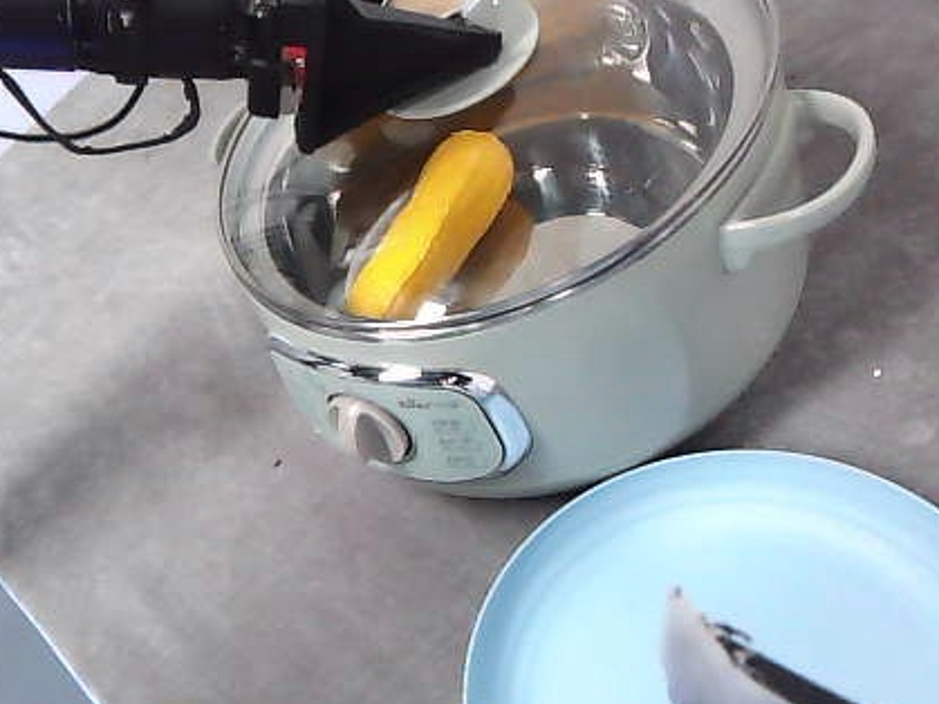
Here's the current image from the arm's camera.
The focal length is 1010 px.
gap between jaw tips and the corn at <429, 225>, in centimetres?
37.2 centimetres
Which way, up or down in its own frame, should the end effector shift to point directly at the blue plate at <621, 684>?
down
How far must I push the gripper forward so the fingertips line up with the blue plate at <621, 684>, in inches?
8.8 inches
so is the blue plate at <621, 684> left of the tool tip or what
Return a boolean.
false
